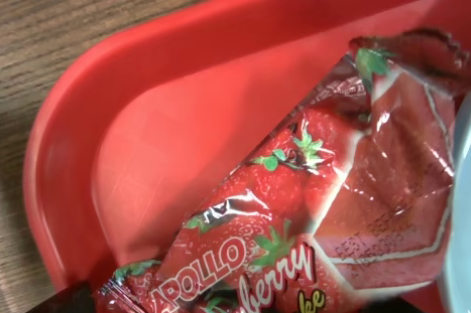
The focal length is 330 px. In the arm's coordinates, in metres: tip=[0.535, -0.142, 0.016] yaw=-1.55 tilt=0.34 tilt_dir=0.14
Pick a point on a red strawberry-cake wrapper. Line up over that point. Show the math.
Red strawberry-cake wrapper: at (311, 221)
Spot straight below the gripper: (225, 297)
Gap right in the image ≈ 0.021 m
Gap up in the image ≈ 0.027 m
Image right, in the arm's axes = (cos(yaw), sin(yaw)) = (cos(-1.55), sin(-1.55)) = (0.021, -1.000)
Image up, in the arm's axes = (-sin(yaw), cos(yaw)) = (1.000, 0.021)
Move = gap right · image right + gap up · image up = 0.021 · (0.021, -1.000) + 0.027 · (1.000, 0.021) = (0.027, -0.020) m
Goal = tip + move = (0.535, -0.142) + (0.027, -0.020) = (0.562, -0.162) m
Length of the move = √(0.027² + (-0.020)²) = 0.034 m
Lined up before moving (within 0.02 m)? 0.034 ≥ 0.02, so no
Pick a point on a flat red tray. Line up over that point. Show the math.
Flat red tray: at (158, 151)
Spot straight below the gripper: (225, 297)
Gap right in the image ≈ -0.024 m
Gap up in the image ≈ 0.042 m
Image right, in the arm's axes = (cos(yaw), sin(yaw)) = (cos(-1.55), sin(-1.55)) = (0.021, -1.000)
Image up, in the arm's axes = (-sin(yaw), cos(yaw)) = (1.000, 0.021)
Move = gap right · image right + gap up · image up = -0.024 · (0.021, -1.000) + 0.042 · (1.000, 0.021) = (0.041, 0.025) m
Goal = tip + move = (0.535, -0.142) + (0.041, 0.025) = (0.576, -0.117) m
Length of the move = √(0.041² + 0.025²) = 0.048 m
Lined up before moving (within 0.02 m)? 0.048 ≥ 0.02, so no
